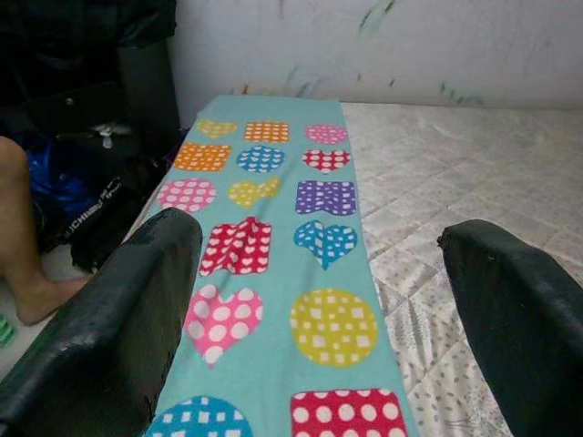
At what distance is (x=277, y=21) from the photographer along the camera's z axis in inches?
49.50

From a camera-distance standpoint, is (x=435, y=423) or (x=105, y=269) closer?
(x=105, y=269)

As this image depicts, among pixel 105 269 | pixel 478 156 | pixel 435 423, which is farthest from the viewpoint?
pixel 478 156

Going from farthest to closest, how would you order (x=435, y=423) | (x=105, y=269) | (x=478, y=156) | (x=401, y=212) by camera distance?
(x=478, y=156), (x=401, y=212), (x=435, y=423), (x=105, y=269)

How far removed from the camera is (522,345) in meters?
0.07

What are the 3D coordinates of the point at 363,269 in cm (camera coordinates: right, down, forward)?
(12.4, 10.0, 65.3)

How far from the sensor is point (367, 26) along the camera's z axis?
126.1 cm

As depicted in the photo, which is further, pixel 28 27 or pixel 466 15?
pixel 466 15

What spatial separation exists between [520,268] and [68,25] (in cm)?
112.4

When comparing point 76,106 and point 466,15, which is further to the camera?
point 466,15

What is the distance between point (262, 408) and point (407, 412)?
0.584 feet

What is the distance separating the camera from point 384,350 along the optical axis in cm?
52.4

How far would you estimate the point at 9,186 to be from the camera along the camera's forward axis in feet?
2.82

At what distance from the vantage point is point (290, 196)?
2.746 feet

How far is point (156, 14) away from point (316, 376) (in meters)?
0.96

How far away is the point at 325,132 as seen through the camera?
1.12 m

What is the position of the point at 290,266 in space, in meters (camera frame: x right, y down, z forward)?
(-0.006, 0.094, 0.654)

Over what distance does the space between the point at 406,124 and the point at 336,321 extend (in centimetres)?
85.2

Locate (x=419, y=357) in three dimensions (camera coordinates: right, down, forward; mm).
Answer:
(179, 205, 522)

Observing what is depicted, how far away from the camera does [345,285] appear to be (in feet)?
2.04

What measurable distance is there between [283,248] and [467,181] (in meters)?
0.53

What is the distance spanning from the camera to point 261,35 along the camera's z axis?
1.28 meters

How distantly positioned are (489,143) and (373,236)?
2.024 ft
